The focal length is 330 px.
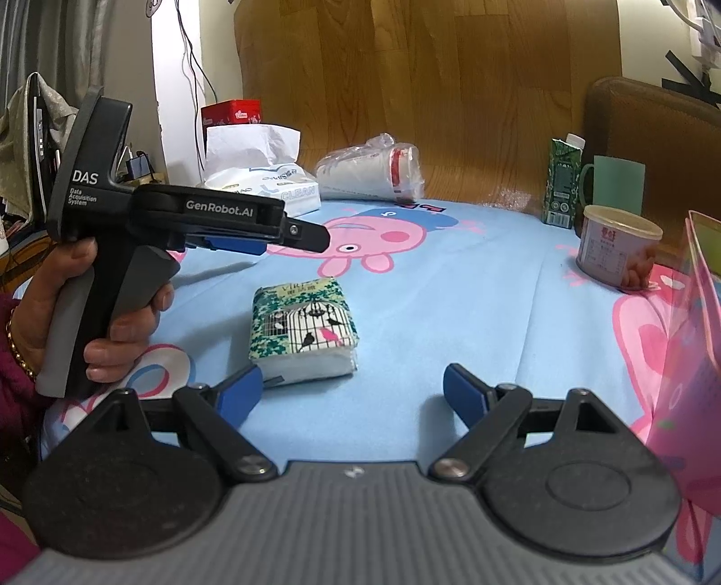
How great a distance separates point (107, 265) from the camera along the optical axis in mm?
148

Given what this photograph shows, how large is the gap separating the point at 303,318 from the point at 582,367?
15.7 centimetres

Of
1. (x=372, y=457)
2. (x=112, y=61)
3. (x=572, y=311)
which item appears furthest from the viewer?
(x=112, y=61)

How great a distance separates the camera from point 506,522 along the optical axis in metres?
0.040

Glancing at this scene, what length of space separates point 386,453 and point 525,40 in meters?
0.549

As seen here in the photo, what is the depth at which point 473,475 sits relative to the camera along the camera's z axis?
5.3 centimetres

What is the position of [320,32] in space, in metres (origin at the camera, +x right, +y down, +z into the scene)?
(-0.061, -0.498, 0.509)

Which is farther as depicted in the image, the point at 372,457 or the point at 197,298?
the point at 197,298

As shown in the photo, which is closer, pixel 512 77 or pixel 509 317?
pixel 509 317

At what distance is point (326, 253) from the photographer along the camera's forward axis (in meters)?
0.322

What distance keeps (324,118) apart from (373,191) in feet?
0.813

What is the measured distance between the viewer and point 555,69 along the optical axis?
34.8 cm

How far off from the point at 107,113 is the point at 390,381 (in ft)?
0.710

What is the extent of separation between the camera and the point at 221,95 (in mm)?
706

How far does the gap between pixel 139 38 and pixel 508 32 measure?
85.7 centimetres

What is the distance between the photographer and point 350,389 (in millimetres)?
165

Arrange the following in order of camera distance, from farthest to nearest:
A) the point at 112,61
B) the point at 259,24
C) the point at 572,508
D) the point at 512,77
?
the point at 112,61 → the point at 259,24 → the point at 512,77 → the point at 572,508

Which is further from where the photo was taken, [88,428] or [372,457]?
[372,457]

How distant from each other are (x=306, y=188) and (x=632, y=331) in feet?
1.320

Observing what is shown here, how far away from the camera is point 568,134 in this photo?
1.172ft

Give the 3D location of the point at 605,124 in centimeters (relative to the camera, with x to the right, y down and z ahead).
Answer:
(36.9, -23.8, 33.7)

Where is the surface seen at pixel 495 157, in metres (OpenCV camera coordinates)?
(0.234, -0.211, 0.478)

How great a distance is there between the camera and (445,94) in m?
0.466
